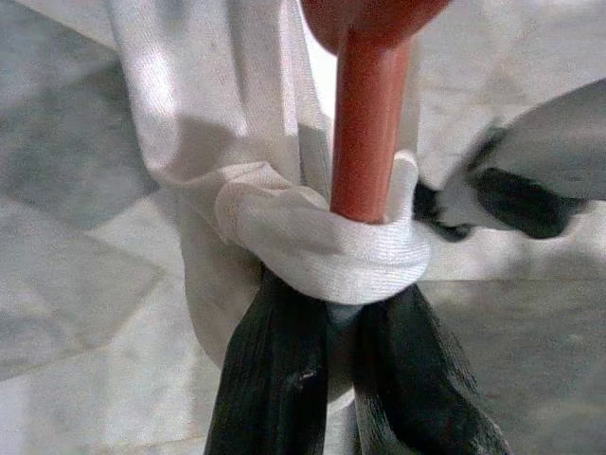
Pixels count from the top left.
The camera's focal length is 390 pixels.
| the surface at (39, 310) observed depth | 24.6 in. |
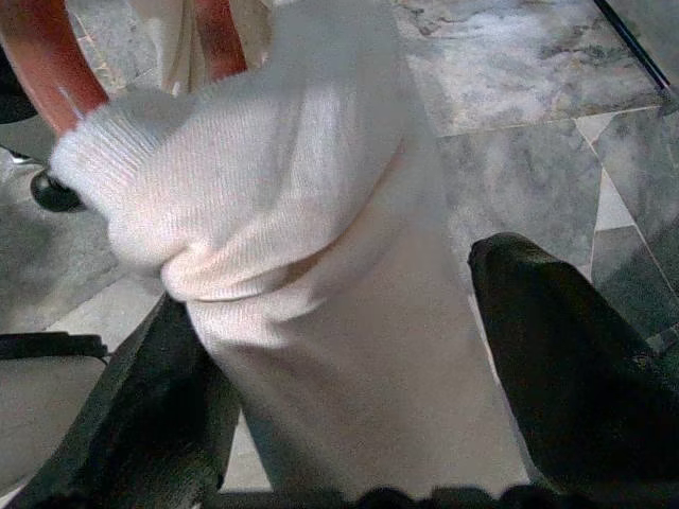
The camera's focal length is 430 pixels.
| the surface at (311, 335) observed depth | 2.7 in. |
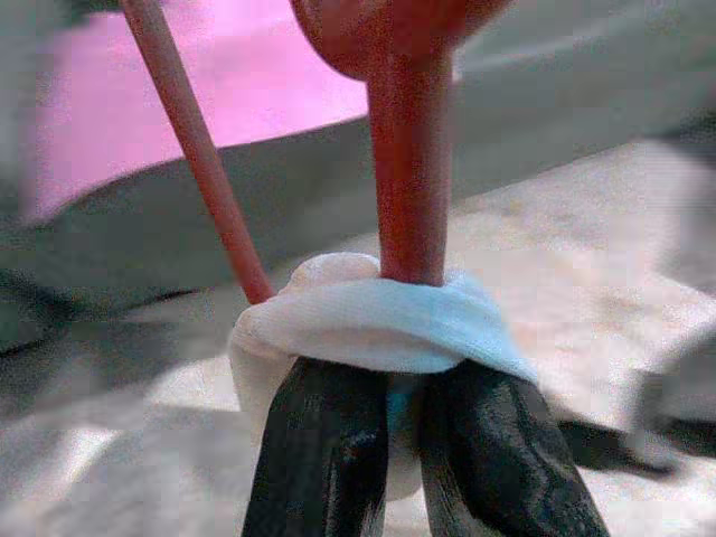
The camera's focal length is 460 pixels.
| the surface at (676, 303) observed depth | 31.9 in. |
